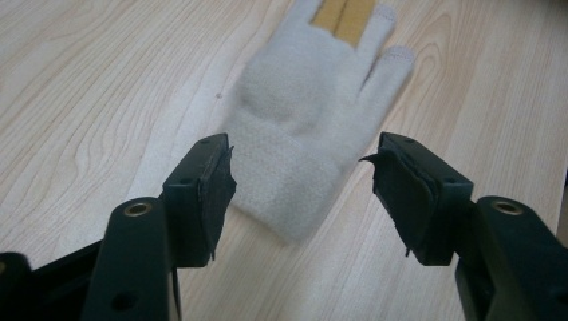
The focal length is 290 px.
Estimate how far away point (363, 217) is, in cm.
17.6
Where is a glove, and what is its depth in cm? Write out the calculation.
Pixel: (314, 91)
Edges: (245, 66), (368, 143)
Apparent size = sqrt((368 - 245)^2 + (143 - 66)^2) = 145 px
Real size ≈ 9.2 cm
Depth = focal length * real size / apparent size = 290 * 9.2 / 145 = 18.4 cm
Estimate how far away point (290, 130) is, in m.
0.17
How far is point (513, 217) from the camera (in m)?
0.07
